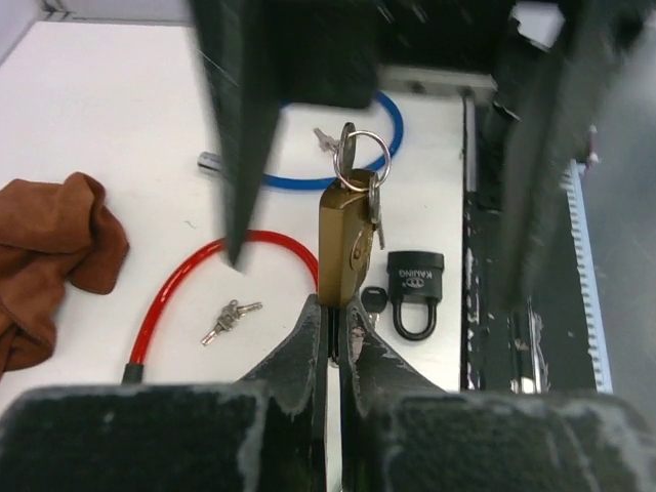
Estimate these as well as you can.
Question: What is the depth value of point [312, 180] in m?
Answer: 0.519

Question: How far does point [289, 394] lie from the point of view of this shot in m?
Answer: 0.071

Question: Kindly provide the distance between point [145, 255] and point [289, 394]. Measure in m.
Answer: 0.471

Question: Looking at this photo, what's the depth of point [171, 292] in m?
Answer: 0.468

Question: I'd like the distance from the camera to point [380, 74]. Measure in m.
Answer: 0.172

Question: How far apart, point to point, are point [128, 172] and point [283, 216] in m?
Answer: 0.215

